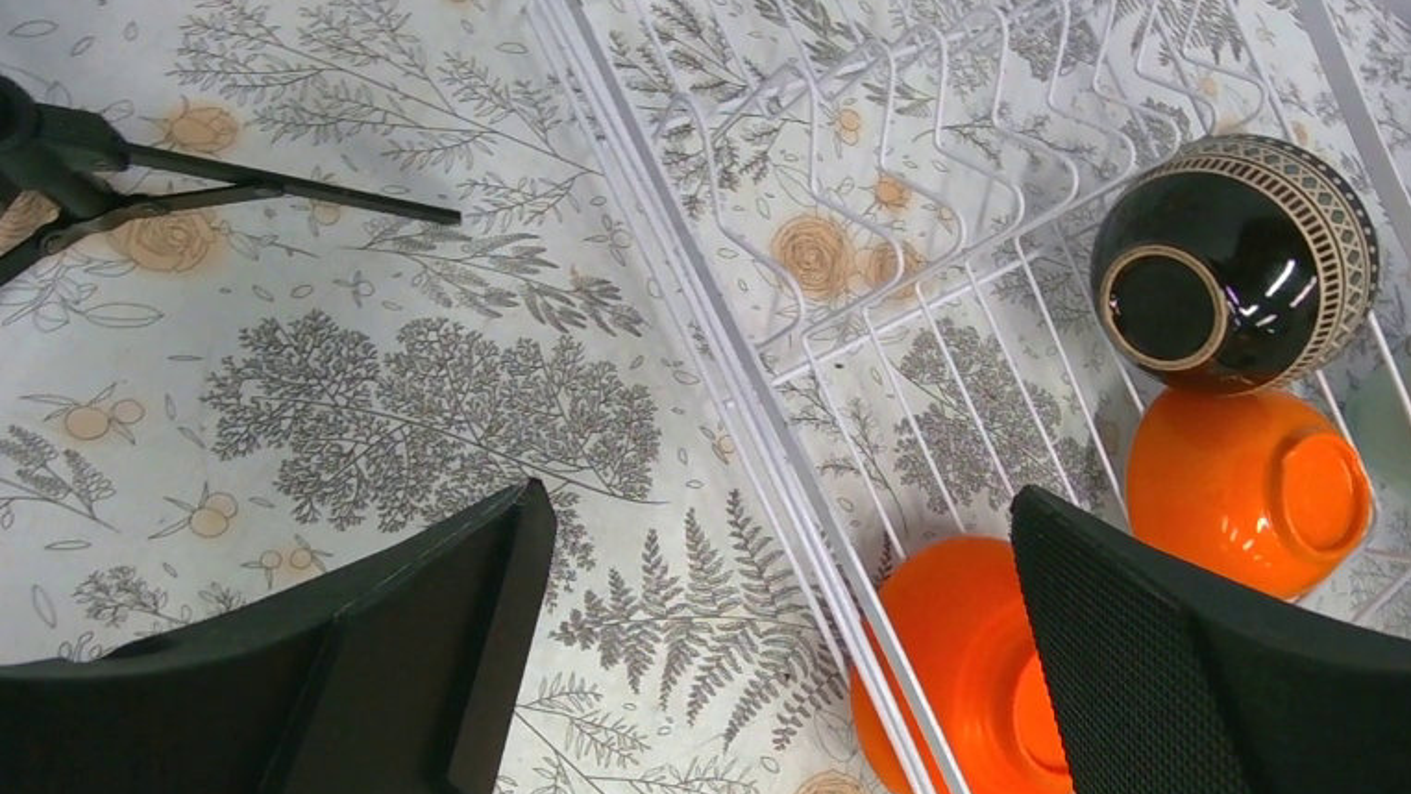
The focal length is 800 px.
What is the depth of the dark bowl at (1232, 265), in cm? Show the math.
Actual size ≈ 10.2 cm
Edge pixels: (1165, 163), (1304, 375)
Size in the image = sqrt((1304 - 1165)^2 + (375 - 163)^2) = 254 px
Distance = focal length * actual size / size in the image = 800 * 10.2 / 254 = 32.1 cm
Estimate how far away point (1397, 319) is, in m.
0.499
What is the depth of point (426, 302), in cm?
29.5
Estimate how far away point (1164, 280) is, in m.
0.317
